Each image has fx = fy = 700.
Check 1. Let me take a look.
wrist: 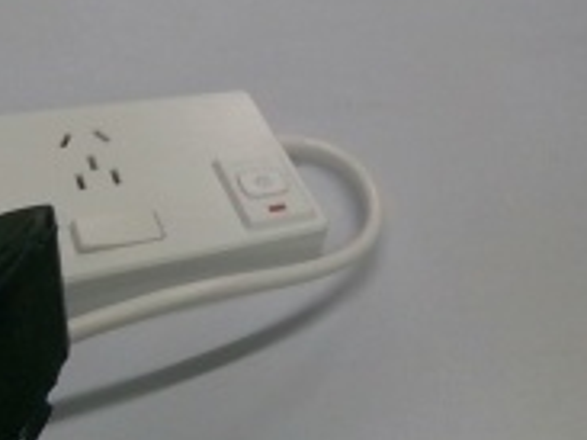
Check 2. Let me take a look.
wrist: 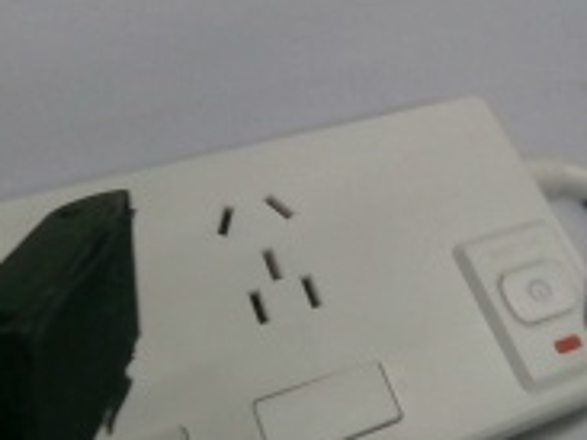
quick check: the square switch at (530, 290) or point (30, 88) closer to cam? the square switch at (530, 290)
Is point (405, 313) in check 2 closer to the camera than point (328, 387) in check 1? yes
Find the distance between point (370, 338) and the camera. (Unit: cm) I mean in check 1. 25.8 centimetres
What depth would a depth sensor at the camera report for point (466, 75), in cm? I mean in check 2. 23.6 centimetres
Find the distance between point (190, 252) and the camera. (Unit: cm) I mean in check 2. 16.3 centimetres
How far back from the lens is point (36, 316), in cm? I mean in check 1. 8.3 centimetres
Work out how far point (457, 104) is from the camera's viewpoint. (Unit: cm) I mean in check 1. 38.1 centimetres
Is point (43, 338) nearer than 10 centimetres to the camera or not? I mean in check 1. yes
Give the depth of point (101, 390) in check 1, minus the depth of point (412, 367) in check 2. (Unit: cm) 6.8 centimetres
